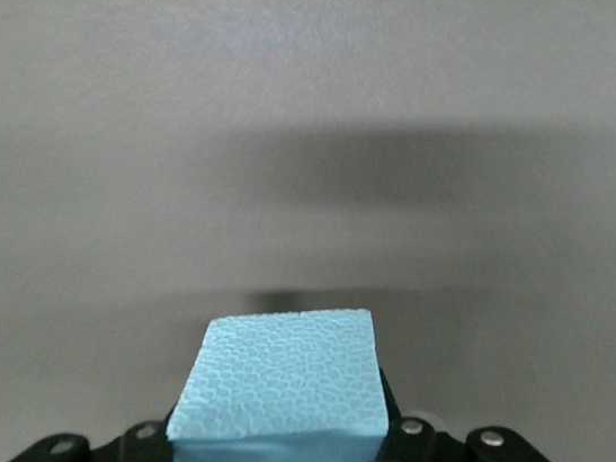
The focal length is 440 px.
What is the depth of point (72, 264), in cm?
19.3
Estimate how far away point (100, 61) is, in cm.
16.4
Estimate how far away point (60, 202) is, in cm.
18.4
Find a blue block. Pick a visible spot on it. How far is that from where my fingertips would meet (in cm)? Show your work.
Where the fingertips would meet: pixel (292, 408), depth ≈ 16.4 cm
Blue block: pixel (277, 424), depth ≈ 11.3 cm
Ahead = object depth - fingertip depth = 11.3 - 16.4 = -5.1 cm
Right of the fingertips ≈ -0.1 cm
Down from the fingertips ≈ -1.5 cm
Total distance = √(ahead² + right² + down²) = √((-5.1)² + (-0.1)² + (-1.5)²) = 5.3 cm
